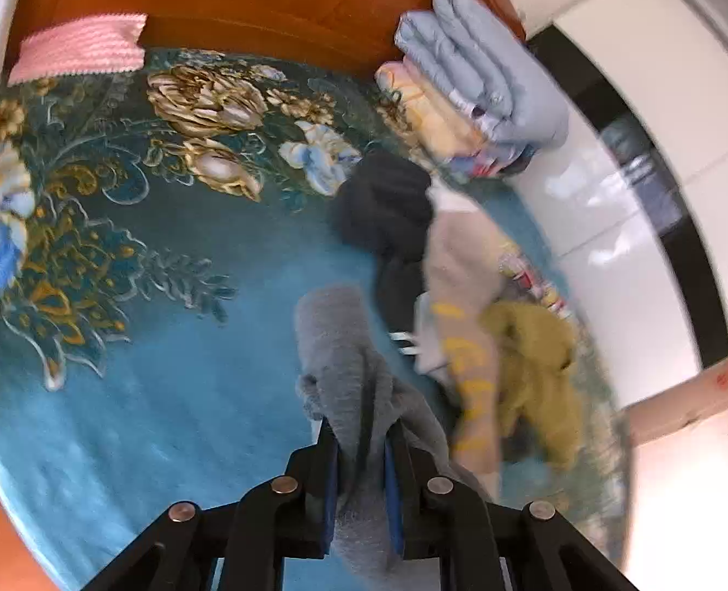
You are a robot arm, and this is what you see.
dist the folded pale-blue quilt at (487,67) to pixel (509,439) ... 31.3 inches
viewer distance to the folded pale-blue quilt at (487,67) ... 24.8 inches
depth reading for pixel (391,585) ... 3.5 inches
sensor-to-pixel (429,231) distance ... 18.1 inches
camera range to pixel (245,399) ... 10.5 inches
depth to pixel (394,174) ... 21.7 inches
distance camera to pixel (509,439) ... 17.5 inches
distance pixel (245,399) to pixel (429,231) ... 12.9 inches
